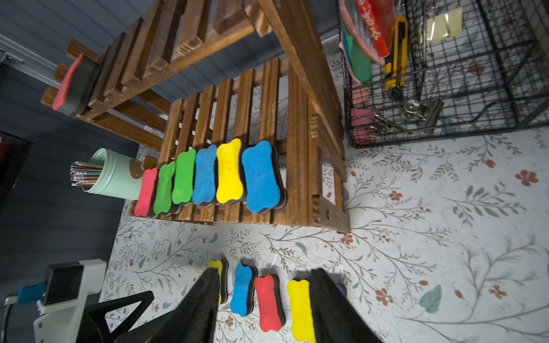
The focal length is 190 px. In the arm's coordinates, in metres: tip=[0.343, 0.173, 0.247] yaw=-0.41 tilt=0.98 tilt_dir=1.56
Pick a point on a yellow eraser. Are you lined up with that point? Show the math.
Yellow eraser: pixel (229, 181)
Spot straight below the gripper: (347, 264)
Offset right in the picture ≈ -0.089 m
Offset up in the picture ≈ 0.082 m
Picture right, in the arm's axes = (cos(yaw), sin(yaw)) = (cos(-0.41), sin(-0.41)) = (0.917, -0.399)
Picture up, in the arm's axes = (-sin(yaw), cos(yaw)) = (0.399, 0.917)
Move = offset right × picture right + offset up × picture up = -0.089 × (0.917, -0.399) + 0.082 × (0.399, 0.917) = (-0.049, 0.111) m
Target = tip + move = (0.343, 0.173) + (-0.049, 0.111) = (0.294, 0.284) m
Distance to move = √((-0.049)² + 0.111²) = 0.121 m
Lined up (within 0.02 m)? 0.121 ≥ 0.02, so no
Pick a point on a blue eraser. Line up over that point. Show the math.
Blue eraser: pixel (206, 155)
Spot straight below the gripper: (347, 264)
Offset right in the picture ≈ -0.131 m
Offset up in the picture ≈ 0.124 m
Picture right, in the arm's axes = (cos(yaw), sin(yaw)) = (cos(-0.41), sin(-0.41)) = (0.917, -0.399)
Picture up, in the arm's axes = (-sin(yaw), cos(yaw)) = (0.399, 0.917)
Move = offset right × picture right + offset up × picture up = -0.131 × (0.917, -0.399) + 0.124 × (0.399, 0.917) = (-0.071, 0.166) m
Target = tip + move = (0.343, 0.173) + (-0.071, 0.166) = (0.272, 0.339) m
Distance to move = √((-0.071)² + 0.166²) = 0.181 m
Lined up to begin with (within 0.02 m)? 0.181 ≥ 0.02, so no
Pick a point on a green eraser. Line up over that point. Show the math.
Green eraser: pixel (181, 194)
Spot straight below the gripper: (347, 264)
Offset right in the picture ≈ -0.170 m
Offset up in the picture ≈ 0.079 m
Picture right, in the arm's axes = (cos(yaw), sin(yaw)) = (cos(-0.41), sin(-0.41)) = (0.917, -0.399)
Picture up, in the arm's axes = (-sin(yaw), cos(yaw)) = (0.399, 0.917)
Move = offset right × picture right + offset up × picture up = -0.170 × (0.917, -0.399) + 0.079 × (0.399, 0.917) = (-0.124, 0.140) m
Target = tip + move = (0.343, 0.173) + (-0.124, 0.140) = (0.219, 0.313) m
Distance to move = √((-0.124)² + 0.140²) = 0.187 m
Lined up to begin with (within 0.02 m)? 0.187 ≥ 0.02, so no
